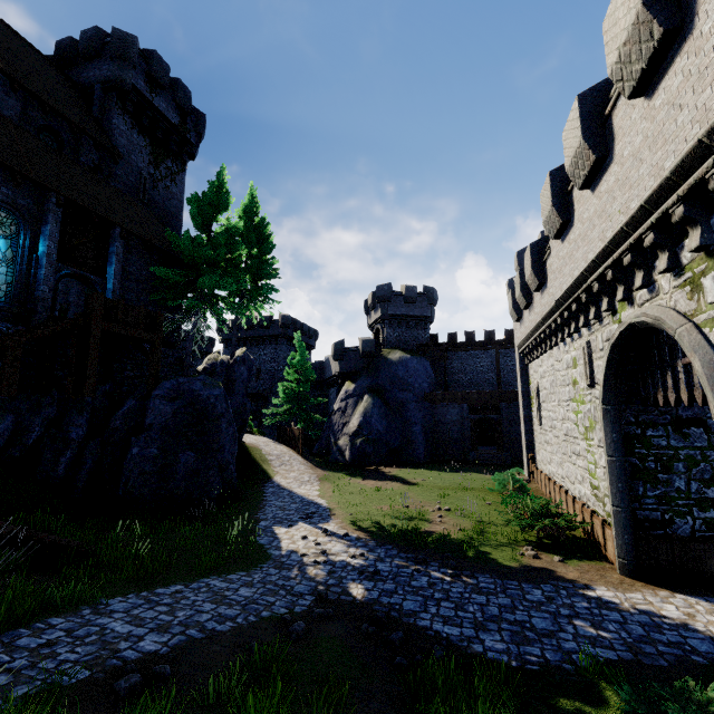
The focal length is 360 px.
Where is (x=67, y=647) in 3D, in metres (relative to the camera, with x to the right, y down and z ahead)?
(-4.58, 4.60, 5.64)

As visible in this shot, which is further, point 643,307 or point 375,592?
point 375,592

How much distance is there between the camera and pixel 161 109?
81.8ft

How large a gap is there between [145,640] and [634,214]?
39.7 feet

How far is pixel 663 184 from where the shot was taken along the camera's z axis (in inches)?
247

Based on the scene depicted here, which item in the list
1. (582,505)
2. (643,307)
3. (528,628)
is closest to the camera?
(528,628)

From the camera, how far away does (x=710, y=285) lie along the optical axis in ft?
19.8

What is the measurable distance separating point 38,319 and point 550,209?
19.7m

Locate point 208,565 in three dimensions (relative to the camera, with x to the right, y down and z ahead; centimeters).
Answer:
(-415, 580, 995)

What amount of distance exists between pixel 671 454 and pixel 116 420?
20.0 meters

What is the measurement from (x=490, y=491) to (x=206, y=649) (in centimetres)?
1626

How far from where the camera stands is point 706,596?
28.2 feet

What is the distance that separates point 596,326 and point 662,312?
13.4 ft

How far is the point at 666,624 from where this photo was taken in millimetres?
7508

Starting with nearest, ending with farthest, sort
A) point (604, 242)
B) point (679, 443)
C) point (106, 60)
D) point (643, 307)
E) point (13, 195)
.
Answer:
point (643, 307) < point (604, 242) < point (679, 443) < point (13, 195) < point (106, 60)

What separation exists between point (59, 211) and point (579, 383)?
22.2m

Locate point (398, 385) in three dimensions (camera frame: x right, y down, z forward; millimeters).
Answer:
(3831, 2605, 32688)

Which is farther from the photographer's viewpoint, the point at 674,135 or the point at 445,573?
the point at 445,573

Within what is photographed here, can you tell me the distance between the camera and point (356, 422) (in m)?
31.0

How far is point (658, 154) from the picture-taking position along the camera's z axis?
641cm

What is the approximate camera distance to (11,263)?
14070 mm

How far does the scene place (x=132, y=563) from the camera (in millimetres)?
9039

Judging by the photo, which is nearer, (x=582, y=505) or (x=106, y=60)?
(x=582, y=505)
